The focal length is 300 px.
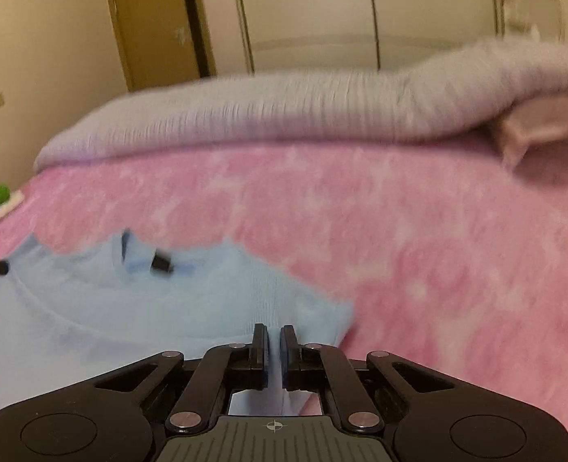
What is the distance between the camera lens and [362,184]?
497 mm

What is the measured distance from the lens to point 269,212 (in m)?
0.446

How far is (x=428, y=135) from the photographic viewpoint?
57.2 centimetres

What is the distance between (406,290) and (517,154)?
40.9 cm

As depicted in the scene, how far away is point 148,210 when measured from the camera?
19.13 inches

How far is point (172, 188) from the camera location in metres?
0.552

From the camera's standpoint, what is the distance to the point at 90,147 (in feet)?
2.542

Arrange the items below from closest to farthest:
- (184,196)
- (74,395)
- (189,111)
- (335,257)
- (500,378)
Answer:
(74,395)
(500,378)
(335,257)
(184,196)
(189,111)

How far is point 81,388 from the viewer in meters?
0.056

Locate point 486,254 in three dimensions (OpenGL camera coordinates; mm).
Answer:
(259, -23, -329)

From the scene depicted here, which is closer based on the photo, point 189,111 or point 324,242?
point 324,242

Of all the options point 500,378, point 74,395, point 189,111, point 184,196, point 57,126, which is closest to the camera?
point 74,395

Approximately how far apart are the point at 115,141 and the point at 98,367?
75.2 cm

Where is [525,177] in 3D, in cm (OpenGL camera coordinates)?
(45.6, 11.5, -43.7)

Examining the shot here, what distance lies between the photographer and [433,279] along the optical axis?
1.003 ft

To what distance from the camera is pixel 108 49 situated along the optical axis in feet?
5.123

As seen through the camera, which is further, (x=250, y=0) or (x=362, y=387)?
(x=250, y=0)

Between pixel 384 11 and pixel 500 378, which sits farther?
pixel 384 11

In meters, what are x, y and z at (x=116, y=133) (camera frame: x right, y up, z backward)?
(-0.477, 0.293, -0.760)

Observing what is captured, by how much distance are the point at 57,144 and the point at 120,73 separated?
126.9 cm

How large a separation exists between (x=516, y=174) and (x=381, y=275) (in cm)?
39.4

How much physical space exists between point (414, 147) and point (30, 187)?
111.7 cm

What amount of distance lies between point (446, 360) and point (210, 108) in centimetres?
70.3
